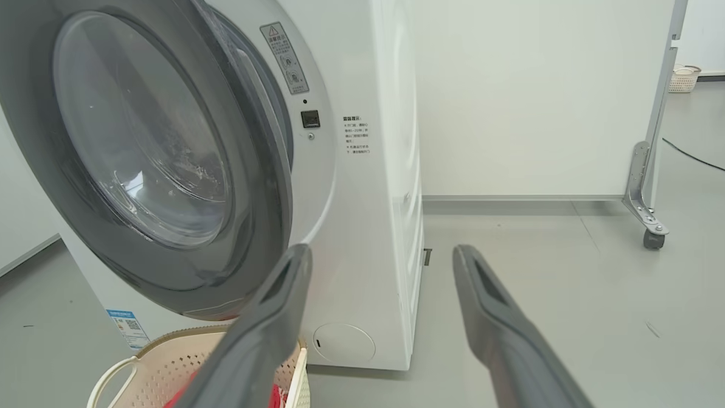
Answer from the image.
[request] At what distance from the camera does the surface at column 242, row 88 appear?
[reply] 0.286 metres
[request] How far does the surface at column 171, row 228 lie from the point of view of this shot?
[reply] 0.546 metres
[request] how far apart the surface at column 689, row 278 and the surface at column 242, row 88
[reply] 0.965 metres
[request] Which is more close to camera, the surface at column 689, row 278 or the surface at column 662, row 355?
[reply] the surface at column 662, row 355
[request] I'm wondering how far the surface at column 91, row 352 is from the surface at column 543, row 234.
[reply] 1.135 metres
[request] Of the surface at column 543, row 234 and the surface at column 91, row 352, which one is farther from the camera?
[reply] the surface at column 543, row 234
